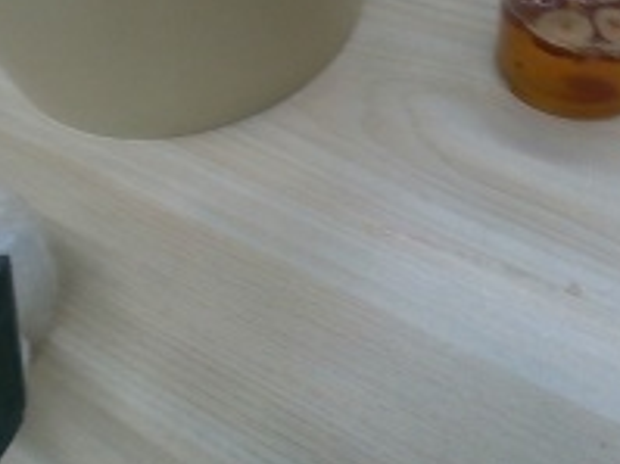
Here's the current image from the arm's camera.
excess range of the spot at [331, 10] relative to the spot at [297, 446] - 5cm
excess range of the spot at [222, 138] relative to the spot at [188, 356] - 4cm
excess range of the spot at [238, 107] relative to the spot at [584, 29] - 3cm
